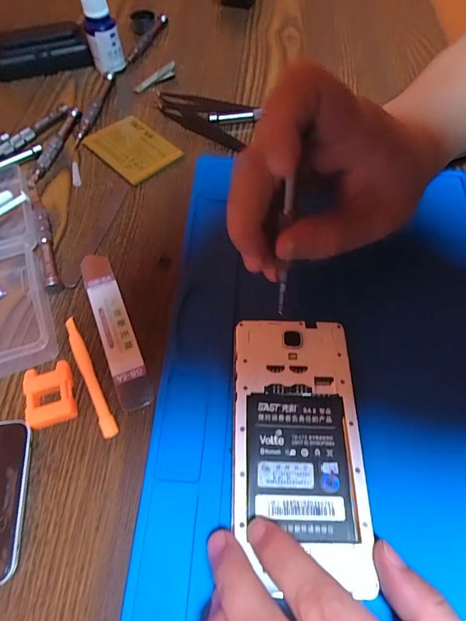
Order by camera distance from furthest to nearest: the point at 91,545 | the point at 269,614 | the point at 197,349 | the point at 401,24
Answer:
the point at 401,24, the point at 197,349, the point at 91,545, the point at 269,614

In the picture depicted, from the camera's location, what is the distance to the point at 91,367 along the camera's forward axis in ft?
0.739

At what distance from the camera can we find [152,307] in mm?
250

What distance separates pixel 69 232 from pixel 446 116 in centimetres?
27.2

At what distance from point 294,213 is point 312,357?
0.297ft

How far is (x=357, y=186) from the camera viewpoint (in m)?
0.177

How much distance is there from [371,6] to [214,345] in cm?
74.8

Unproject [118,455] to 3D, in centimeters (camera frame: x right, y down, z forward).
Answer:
(-6.4, 8.1, 20.6)

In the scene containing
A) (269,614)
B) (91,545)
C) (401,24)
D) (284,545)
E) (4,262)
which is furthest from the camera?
(401,24)

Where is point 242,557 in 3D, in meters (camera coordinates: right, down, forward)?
(0.004, 0.112, 0.167)

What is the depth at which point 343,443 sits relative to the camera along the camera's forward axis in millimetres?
204

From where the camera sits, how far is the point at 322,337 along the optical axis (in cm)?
23.0

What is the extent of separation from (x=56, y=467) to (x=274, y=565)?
0.126 m

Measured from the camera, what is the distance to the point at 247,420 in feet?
0.679

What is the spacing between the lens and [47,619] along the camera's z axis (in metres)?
0.172

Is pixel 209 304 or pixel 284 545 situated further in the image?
pixel 209 304

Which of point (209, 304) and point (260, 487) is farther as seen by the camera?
point (209, 304)

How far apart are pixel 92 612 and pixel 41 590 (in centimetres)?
2.7

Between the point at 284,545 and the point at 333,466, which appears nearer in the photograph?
the point at 284,545

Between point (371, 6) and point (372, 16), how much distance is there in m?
0.023

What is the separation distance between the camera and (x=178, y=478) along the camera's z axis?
0.199 metres

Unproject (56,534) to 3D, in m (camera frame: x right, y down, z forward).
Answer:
(-0.090, 0.115, 0.188)

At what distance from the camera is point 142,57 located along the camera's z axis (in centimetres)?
39.8
